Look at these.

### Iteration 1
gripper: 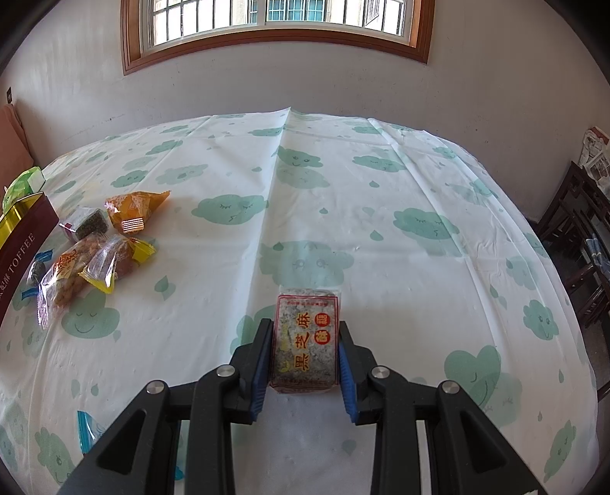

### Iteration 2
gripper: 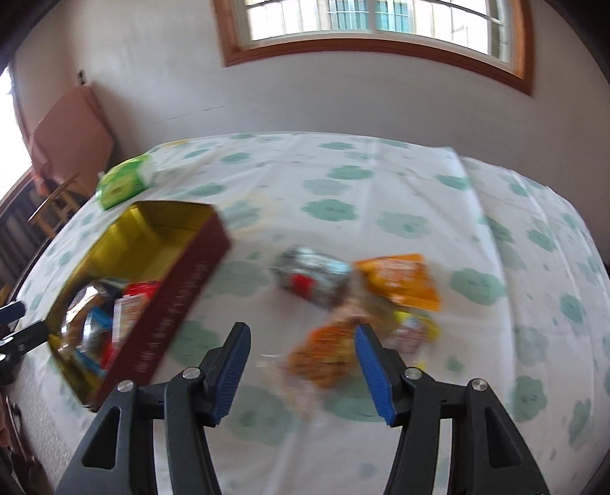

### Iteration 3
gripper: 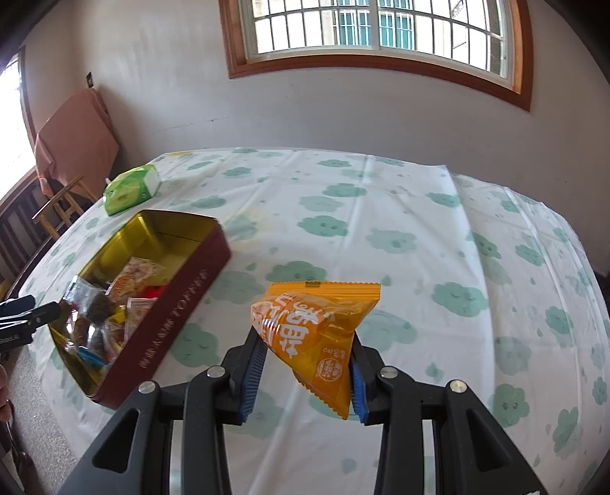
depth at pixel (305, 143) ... 1181 millimeters
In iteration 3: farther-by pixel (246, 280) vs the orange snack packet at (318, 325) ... 166 millimeters
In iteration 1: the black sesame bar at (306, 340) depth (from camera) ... 101 millimeters
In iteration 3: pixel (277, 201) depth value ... 368 millimeters
